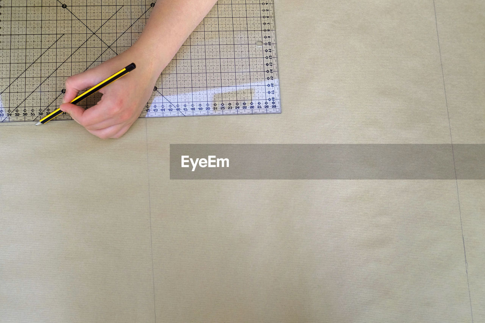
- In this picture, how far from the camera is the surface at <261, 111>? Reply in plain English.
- That's 62.2 centimeters.
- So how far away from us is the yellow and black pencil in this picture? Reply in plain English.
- Roughly 54.5 centimeters.
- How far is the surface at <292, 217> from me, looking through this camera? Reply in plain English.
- I'd say 60.2 centimeters.
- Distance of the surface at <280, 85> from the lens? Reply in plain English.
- Approximately 63.3 centimeters.
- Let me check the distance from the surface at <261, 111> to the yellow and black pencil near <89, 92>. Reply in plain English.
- Roughly 24.0 centimeters.
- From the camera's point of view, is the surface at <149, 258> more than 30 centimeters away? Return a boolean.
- true
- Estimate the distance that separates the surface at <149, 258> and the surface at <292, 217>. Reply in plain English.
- Close to 20.9 centimeters.
